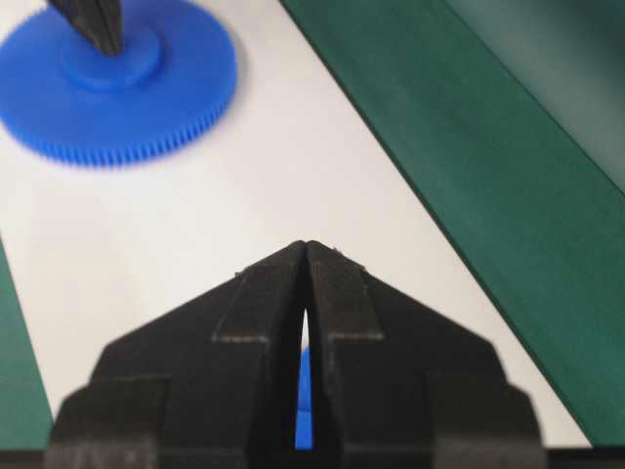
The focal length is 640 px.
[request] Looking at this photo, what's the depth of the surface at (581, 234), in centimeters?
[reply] 36.7 cm.
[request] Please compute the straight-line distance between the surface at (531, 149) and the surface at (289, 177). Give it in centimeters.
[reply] 15.4 cm.
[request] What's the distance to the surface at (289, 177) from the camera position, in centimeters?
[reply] 38.0 cm.
